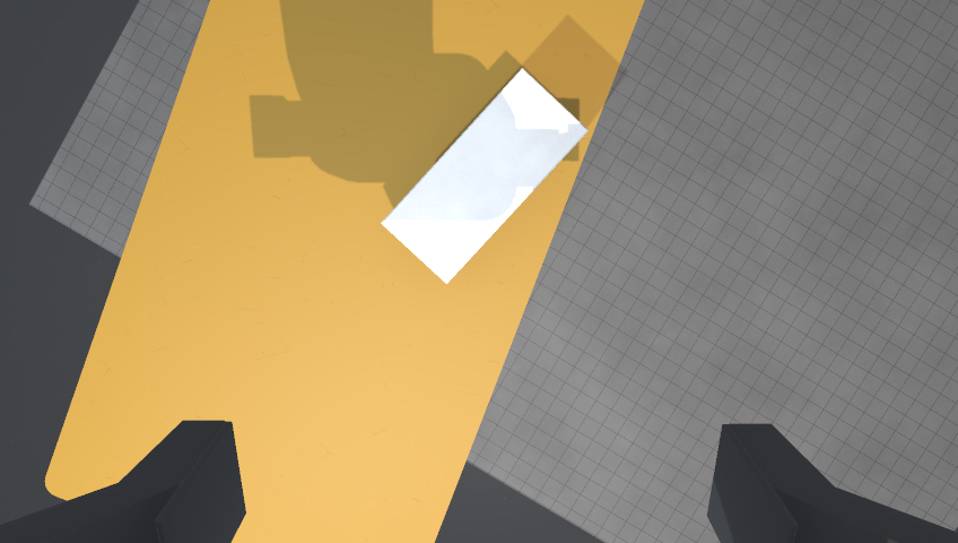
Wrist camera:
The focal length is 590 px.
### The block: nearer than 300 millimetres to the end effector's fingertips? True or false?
True

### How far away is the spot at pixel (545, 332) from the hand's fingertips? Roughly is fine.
297 millimetres

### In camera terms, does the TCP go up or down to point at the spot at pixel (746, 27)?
Up

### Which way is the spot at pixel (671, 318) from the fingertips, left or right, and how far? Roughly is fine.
Right by 132 millimetres

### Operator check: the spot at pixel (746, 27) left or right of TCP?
Right

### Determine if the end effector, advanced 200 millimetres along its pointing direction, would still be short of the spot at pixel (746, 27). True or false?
True

